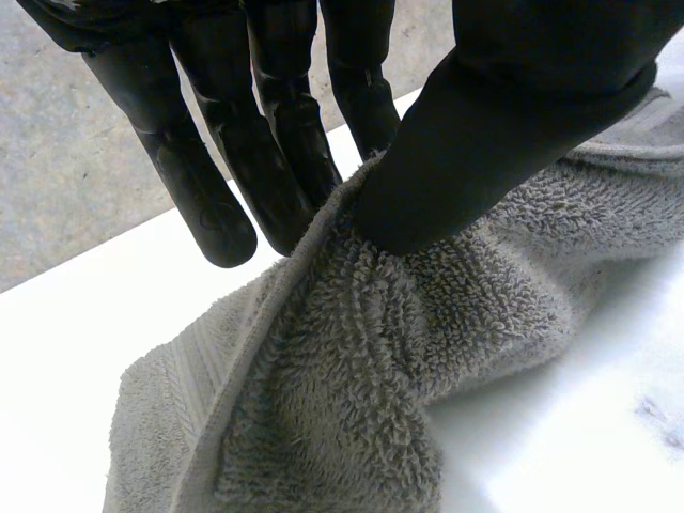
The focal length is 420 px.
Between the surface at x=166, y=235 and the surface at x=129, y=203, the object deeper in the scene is the surface at x=129, y=203.
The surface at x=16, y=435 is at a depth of 28.6 cm.
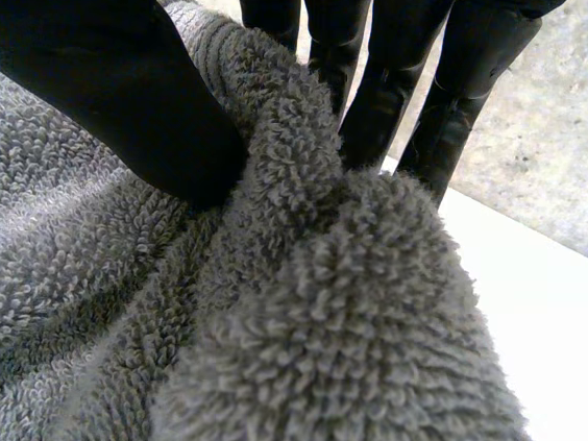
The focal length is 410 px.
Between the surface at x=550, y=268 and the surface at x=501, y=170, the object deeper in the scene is the surface at x=501, y=170.
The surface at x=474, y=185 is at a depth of 58.1 cm.
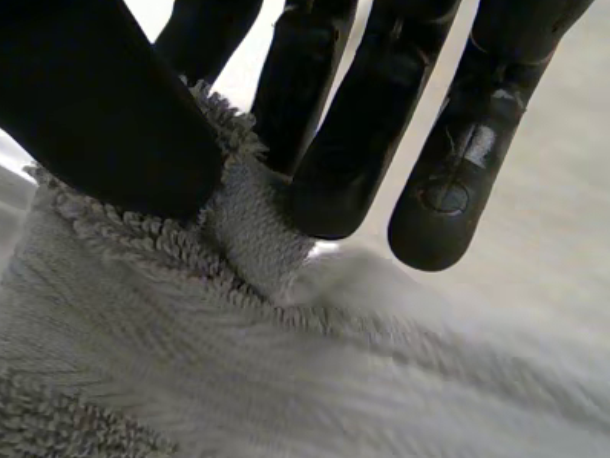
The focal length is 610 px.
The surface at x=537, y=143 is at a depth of 67.1 cm.
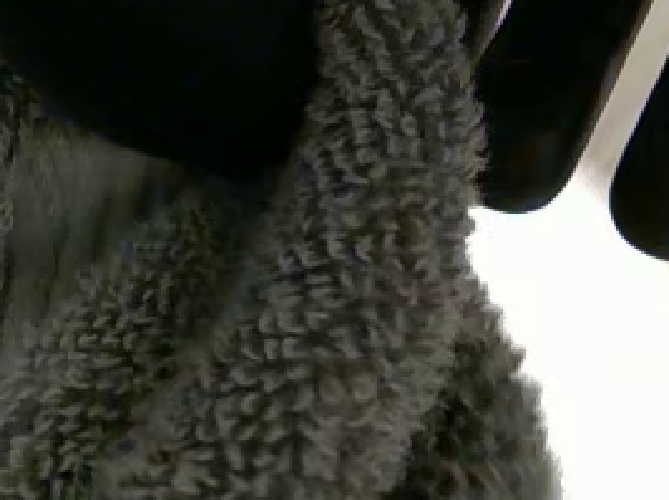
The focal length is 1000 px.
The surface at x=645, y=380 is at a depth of 43.7 cm.
